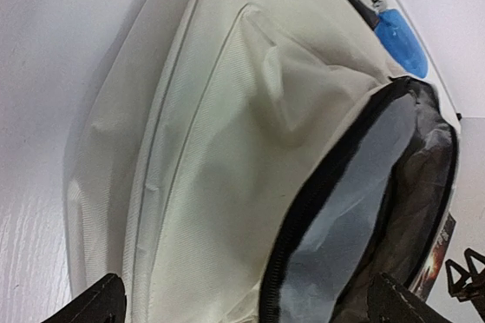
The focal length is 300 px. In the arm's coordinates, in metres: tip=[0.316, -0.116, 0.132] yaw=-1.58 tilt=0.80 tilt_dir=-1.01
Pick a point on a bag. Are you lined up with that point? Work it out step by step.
Bag: pixel (266, 165)
Going straight down, the gripper lands at: (161, 234)
Gap right in the image ≈ 0.065 m
Gap up in the image ≈ 0.034 m
Image right, in the arm's axes = (cos(yaw), sin(yaw)) = (cos(-1.58), sin(-1.58)) = (-0.009, -1.000)
Image up, in the arm's axes = (-sin(yaw), cos(yaw)) = (1.000, -0.009)
Move = gap right × image right + gap up × image up = 0.065 × (-0.009, -1.000) + 0.034 × (1.000, -0.009) = (0.033, -0.065) m
New position = tip + move = (0.316, -0.116) + (0.033, -0.065) = (0.349, -0.181) m
Distance to move = √(0.033² + (-0.065)²) = 0.073 m
Lined up (within 0.02 m)? 0.073 ≥ 0.02, so no
